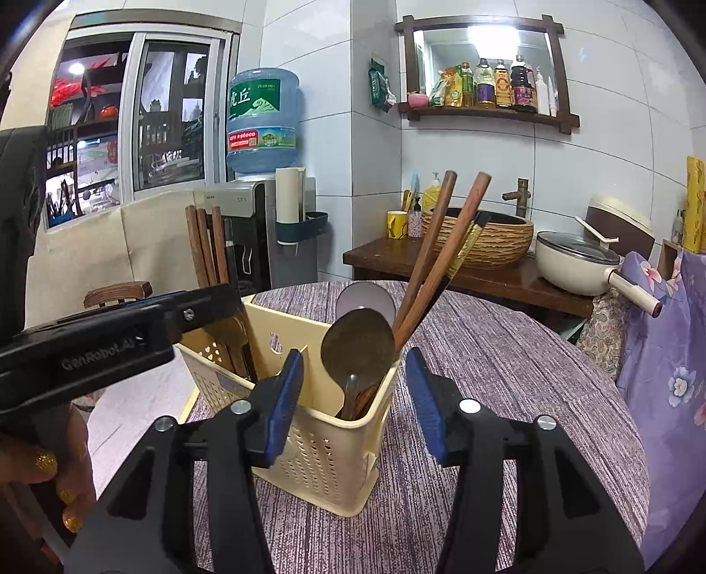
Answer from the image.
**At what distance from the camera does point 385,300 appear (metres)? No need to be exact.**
0.15

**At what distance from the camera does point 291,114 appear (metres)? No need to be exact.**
0.77

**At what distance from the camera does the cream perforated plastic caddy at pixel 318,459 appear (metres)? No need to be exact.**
0.13

